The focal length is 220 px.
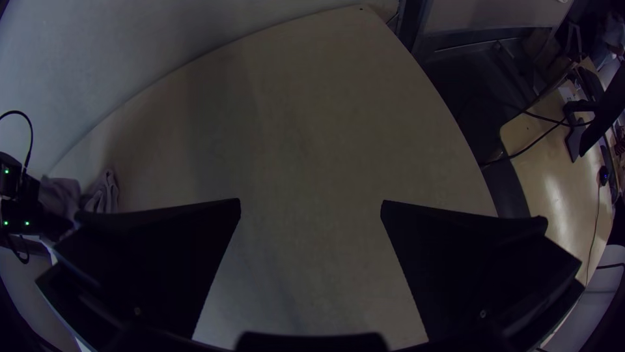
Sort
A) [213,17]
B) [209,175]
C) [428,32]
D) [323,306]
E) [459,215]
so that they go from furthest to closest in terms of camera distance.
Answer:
[428,32] → [213,17] → [209,175] → [323,306] → [459,215]

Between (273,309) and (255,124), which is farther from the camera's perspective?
(255,124)

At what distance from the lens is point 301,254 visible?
254 mm

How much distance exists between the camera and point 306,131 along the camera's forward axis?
0.310m

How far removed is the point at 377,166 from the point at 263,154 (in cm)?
15.4

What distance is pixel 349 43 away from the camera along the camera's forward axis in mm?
360

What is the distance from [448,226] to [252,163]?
273 mm

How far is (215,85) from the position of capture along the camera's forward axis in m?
0.358

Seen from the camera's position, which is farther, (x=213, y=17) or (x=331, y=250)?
(x=213, y=17)

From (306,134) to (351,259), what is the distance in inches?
6.86

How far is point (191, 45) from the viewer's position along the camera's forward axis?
37.4 centimetres

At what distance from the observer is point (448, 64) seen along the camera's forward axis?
1331mm

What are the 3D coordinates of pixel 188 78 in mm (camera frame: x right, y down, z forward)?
(-239, -137, 374)

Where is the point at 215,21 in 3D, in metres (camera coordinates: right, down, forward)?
(-0.183, -0.243, 0.348)

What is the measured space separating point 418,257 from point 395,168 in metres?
0.218

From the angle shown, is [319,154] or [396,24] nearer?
[319,154]

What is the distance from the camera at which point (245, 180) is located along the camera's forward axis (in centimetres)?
29.4

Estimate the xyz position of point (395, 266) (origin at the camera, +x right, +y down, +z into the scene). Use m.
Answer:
(0.105, 0.146, 0.237)

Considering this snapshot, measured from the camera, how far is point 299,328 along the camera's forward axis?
0.218 metres

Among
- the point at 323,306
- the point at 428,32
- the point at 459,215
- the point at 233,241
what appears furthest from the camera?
the point at 428,32

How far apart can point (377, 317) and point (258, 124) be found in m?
0.315

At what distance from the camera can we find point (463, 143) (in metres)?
0.279

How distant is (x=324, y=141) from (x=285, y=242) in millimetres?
142
